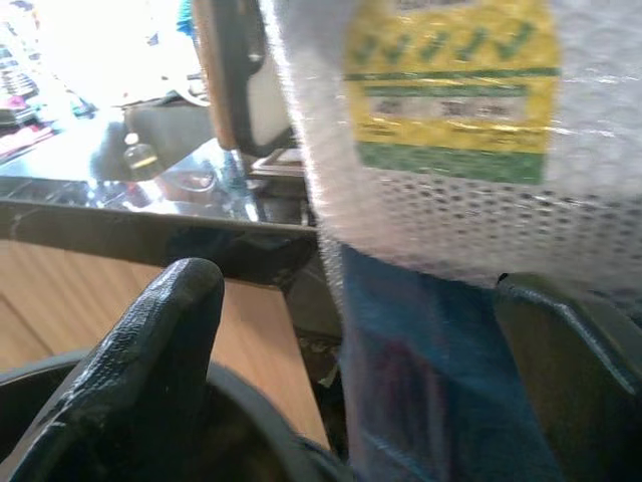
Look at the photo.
Find a yellow label. Give the pixel, then the depth in centimetres.
=> x=452, y=90, 14.8cm
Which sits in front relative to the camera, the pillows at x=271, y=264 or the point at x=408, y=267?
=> This photo doesn't show any pillows.
